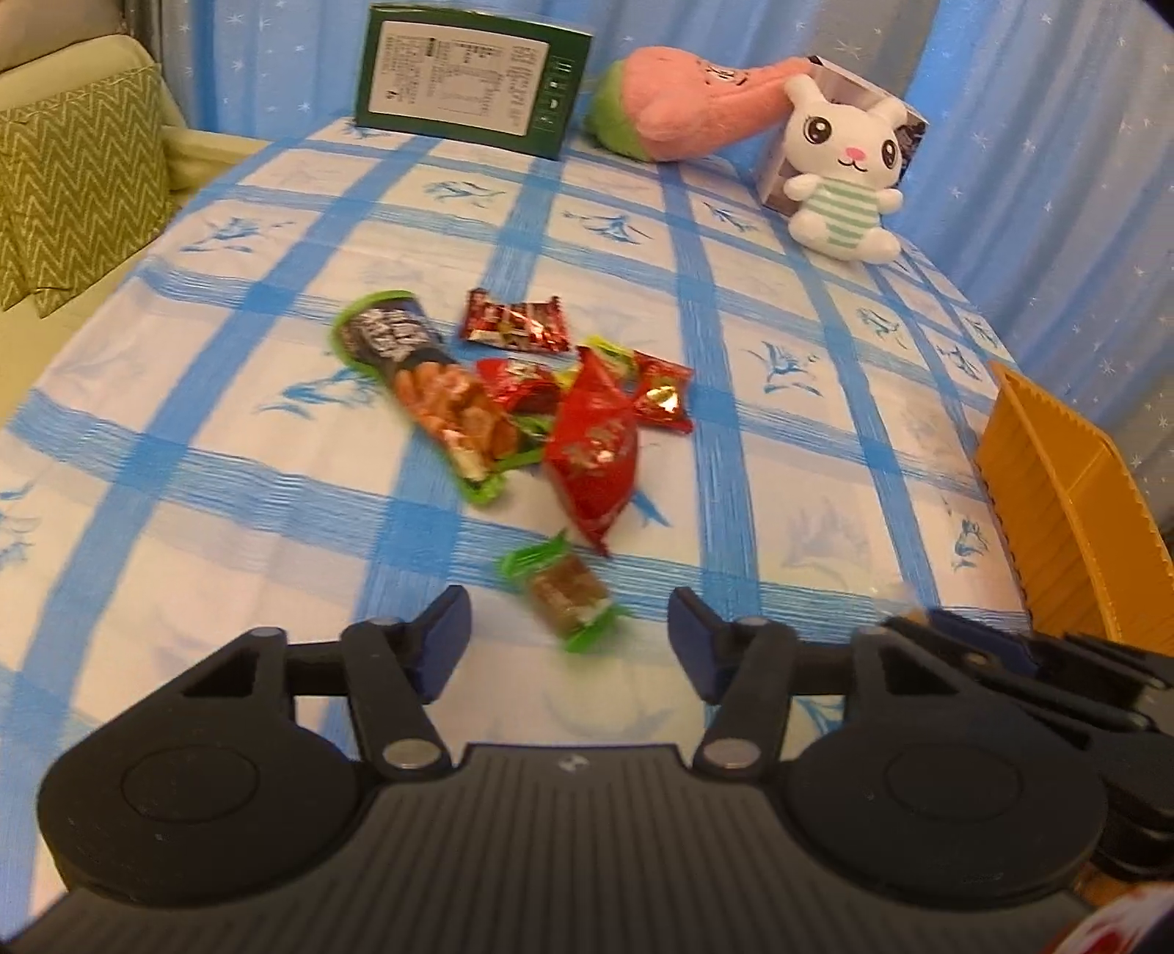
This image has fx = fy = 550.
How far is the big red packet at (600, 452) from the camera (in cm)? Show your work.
True size ≈ 3.3 cm
Opposite edges: (549, 435), (637, 465)
Size in pixels = √((637 − 549)² + (465 − 435)²) = 93 px
Distance from the camera = focal length × true size ÷ size in pixels = 550 × 3.3 ÷ 93 = 19.5 cm
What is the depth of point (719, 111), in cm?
46.7
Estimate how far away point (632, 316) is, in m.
0.312
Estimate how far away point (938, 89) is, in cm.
53.3
